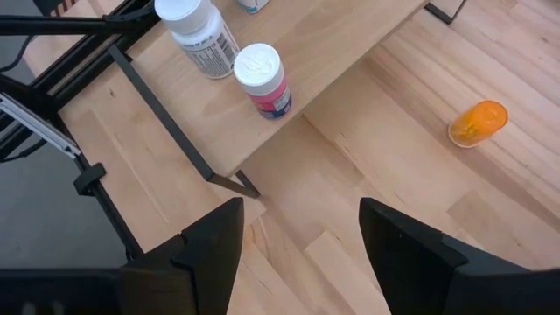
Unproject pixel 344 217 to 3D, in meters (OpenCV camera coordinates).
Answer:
(0.095, 0.082, 0.404)

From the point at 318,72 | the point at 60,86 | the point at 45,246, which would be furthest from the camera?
the point at 45,246

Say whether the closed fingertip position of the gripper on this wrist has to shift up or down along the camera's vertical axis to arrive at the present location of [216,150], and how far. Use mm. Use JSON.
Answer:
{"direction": "up", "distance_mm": 29}

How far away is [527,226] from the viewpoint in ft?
1.181

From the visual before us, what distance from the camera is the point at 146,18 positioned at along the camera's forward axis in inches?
20.47

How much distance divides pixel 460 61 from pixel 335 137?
21.8cm

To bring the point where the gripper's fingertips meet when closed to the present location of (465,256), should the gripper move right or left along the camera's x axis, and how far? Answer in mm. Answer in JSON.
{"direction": "right", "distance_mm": 30}

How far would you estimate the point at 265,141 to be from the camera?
0.294m

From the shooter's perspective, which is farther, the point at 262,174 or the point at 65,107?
the point at 65,107

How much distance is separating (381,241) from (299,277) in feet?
1.116

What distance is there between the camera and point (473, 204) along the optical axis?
0.377 metres

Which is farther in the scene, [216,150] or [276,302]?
[276,302]

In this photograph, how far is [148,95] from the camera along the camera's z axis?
29.3cm

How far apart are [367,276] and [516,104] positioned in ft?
1.042

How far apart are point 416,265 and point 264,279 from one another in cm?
37.0

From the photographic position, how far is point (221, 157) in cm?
29.8

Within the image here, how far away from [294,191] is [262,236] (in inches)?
3.21

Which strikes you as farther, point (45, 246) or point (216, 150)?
point (45, 246)

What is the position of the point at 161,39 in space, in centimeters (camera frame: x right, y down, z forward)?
(-14.3, -14.8, 34.7)

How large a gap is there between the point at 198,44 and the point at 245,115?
83 mm

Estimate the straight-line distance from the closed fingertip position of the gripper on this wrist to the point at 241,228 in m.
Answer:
0.026

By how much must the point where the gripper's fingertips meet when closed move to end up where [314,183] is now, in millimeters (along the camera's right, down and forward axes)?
(44, 16, 313)

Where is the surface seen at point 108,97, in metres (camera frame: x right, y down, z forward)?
(-0.316, -0.117, 0.528)

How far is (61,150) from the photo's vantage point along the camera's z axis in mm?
501

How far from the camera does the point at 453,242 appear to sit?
0.228 feet

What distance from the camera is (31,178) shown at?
151.9 cm

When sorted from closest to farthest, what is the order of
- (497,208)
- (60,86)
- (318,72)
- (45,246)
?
(318,72) < (497,208) < (60,86) < (45,246)
